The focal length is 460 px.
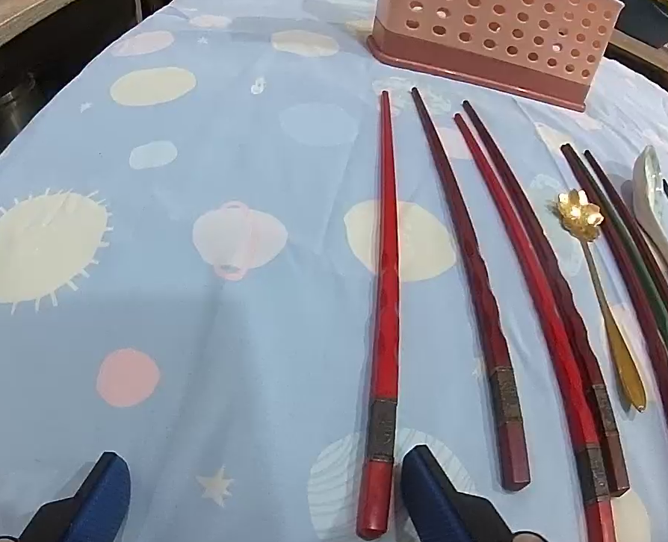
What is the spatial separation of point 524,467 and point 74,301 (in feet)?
0.512

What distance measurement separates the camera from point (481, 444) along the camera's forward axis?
127mm

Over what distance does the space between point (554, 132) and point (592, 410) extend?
206 millimetres

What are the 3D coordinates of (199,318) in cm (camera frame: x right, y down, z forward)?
(-4.3, 1.5, 14.2)

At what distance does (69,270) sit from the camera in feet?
0.486

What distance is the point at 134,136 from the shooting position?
209 mm

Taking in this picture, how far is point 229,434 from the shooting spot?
11.8 cm

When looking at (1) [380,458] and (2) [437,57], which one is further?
(2) [437,57]

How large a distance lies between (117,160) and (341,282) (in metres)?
0.122

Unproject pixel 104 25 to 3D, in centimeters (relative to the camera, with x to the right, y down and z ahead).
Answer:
(-32.0, -38.3, 55.4)

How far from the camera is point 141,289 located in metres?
0.147

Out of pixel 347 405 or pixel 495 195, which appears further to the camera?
pixel 495 195

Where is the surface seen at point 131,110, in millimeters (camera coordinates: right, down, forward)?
(-108, -93, 227)

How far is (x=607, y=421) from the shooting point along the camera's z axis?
0.133 metres

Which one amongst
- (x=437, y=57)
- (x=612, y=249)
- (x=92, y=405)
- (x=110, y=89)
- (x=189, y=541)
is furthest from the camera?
(x=437, y=57)

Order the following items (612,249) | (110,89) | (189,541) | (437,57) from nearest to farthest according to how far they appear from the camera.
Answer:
(189,541), (612,249), (110,89), (437,57)

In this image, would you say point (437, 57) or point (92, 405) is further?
point (437, 57)

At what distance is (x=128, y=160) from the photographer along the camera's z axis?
19.5 cm

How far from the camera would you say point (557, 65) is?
0.985ft

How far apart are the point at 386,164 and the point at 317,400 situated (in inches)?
4.81

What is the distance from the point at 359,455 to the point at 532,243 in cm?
12.7

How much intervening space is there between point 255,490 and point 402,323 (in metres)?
0.073

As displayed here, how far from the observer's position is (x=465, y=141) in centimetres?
24.3
